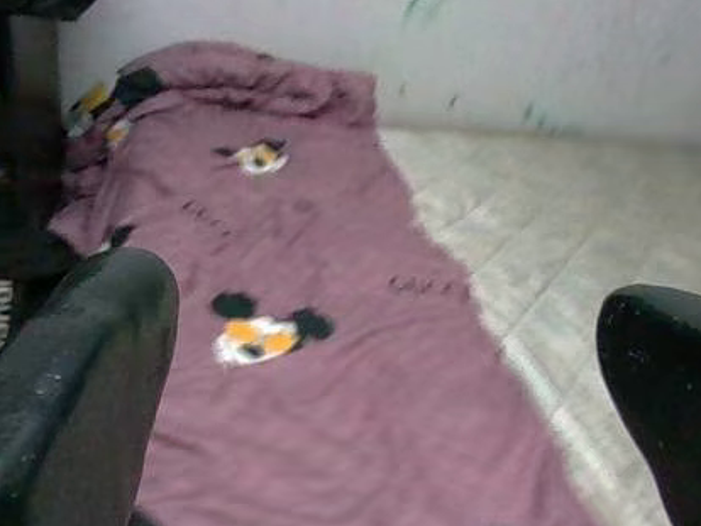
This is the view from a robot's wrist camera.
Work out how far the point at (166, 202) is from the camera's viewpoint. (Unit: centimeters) 95.6 cm
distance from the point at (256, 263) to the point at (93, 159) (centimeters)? 56.1 cm
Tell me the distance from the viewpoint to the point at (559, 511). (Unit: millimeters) 577 mm
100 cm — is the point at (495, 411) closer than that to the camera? Yes
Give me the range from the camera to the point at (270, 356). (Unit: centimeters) 72.2 cm
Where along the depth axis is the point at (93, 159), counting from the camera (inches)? 49.6 in
